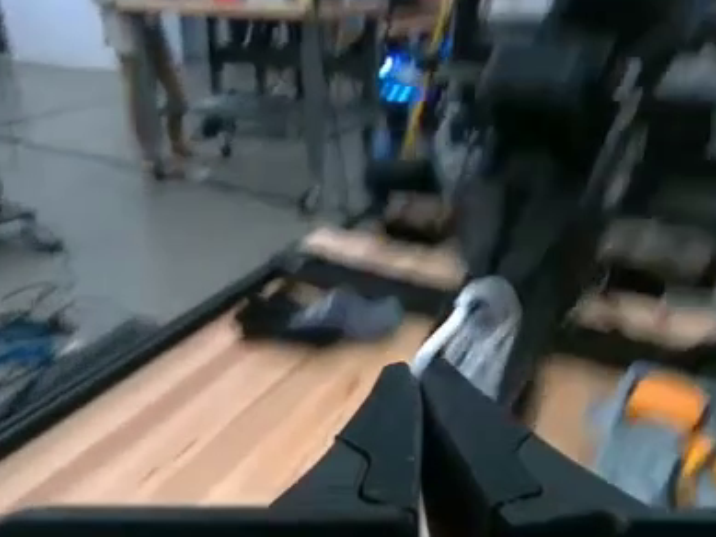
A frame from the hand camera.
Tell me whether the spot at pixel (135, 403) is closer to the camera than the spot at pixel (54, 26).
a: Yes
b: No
a: Yes
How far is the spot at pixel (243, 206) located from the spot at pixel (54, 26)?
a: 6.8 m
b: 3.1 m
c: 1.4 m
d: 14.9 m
b: 3.1 m
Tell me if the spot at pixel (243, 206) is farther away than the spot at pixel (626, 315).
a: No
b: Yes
b: Yes
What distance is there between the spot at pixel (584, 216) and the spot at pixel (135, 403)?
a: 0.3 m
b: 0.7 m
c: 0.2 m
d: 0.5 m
d: 0.5 m
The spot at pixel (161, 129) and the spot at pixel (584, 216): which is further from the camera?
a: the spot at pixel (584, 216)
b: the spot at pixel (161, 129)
b: the spot at pixel (161, 129)
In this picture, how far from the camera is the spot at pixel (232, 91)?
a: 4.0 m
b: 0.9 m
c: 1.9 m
a: 4.0 m
